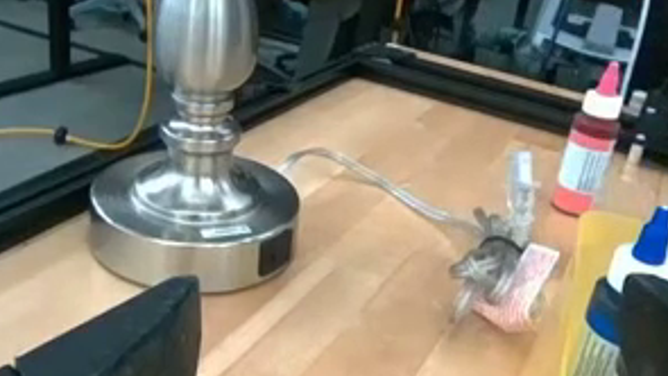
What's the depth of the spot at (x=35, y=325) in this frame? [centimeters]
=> 36.4 cm
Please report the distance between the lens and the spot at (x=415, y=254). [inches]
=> 18.9 in
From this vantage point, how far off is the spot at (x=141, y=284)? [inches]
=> 16.0 in
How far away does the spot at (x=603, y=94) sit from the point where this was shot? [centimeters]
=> 54.4 cm
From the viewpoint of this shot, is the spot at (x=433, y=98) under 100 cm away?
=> yes
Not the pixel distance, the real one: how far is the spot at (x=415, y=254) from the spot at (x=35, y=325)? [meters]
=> 0.234 m
